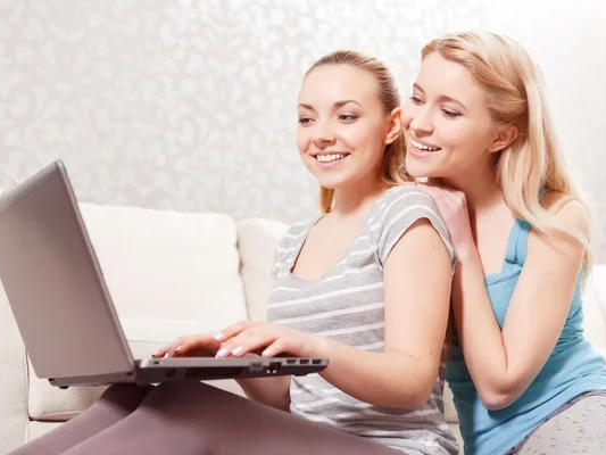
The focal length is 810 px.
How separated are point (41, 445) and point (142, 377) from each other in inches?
10.7

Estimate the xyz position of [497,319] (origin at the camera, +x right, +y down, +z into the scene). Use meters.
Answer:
(0.31, 0.15, 1.30)

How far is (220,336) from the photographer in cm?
98

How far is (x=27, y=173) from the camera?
2932 mm

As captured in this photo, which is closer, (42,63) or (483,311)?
(483,311)

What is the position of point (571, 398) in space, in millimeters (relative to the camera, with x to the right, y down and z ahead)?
(418, 267, 1269)

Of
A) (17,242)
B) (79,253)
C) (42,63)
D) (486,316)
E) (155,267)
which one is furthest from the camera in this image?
(42,63)

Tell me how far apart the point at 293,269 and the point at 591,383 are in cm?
51

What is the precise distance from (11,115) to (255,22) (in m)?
1.02

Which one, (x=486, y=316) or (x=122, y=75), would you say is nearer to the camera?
(x=486, y=316)

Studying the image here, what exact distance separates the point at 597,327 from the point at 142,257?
1.60 metres

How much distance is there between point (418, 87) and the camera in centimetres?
133

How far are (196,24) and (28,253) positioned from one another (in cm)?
236

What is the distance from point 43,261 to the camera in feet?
3.06

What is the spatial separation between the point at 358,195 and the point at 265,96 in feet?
6.46

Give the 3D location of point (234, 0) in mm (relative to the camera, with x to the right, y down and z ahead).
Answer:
(-274, -910, 3255)

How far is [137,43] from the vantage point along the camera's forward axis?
3.10m

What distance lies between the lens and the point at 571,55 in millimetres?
3732

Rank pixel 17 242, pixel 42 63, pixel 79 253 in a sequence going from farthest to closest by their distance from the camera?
pixel 42 63, pixel 17 242, pixel 79 253

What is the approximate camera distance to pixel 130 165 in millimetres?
3074

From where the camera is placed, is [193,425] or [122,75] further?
[122,75]

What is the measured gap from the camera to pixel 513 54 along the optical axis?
1.31 metres

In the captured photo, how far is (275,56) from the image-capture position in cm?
331
